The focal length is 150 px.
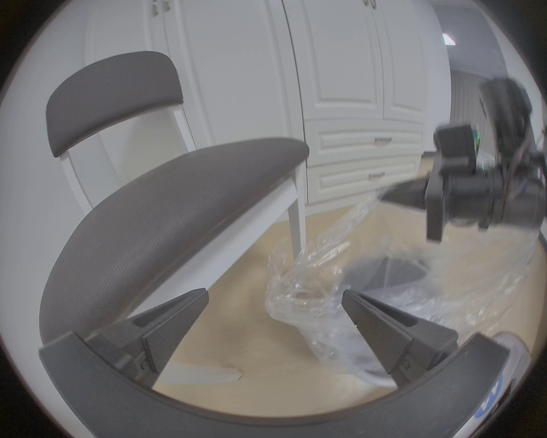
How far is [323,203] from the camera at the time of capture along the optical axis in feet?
2.366

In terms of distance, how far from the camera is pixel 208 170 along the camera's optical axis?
14.1cm

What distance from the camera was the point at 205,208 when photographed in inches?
3.76

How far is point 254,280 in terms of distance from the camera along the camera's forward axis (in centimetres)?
51.3

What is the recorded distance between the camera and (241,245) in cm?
16.2

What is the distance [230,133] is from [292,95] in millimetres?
255

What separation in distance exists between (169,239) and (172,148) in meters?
0.545

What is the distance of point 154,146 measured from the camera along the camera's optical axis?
0.417 meters

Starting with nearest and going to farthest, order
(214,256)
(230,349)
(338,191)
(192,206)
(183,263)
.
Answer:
(192,206) < (183,263) < (214,256) < (230,349) < (338,191)

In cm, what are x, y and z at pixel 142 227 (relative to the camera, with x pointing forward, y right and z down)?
(7.4, -8.2, 0.5)

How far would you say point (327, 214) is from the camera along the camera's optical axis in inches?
29.09

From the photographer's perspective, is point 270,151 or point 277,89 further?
point 277,89

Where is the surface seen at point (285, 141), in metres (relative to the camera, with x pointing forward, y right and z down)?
(0.196, 0.017, -0.112)

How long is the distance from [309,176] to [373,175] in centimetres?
37.1

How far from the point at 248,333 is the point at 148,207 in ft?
1.456

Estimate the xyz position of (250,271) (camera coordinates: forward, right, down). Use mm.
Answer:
(547, -89, 199)

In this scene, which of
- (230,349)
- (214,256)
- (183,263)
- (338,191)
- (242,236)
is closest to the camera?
(183,263)

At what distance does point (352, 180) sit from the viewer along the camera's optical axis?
2.163 ft

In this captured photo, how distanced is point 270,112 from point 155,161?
1.535ft

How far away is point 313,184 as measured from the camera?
2.103 ft

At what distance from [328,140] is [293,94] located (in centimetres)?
22.0

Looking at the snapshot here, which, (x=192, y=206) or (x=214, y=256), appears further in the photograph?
(x=214, y=256)

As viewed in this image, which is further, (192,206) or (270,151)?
(270,151)
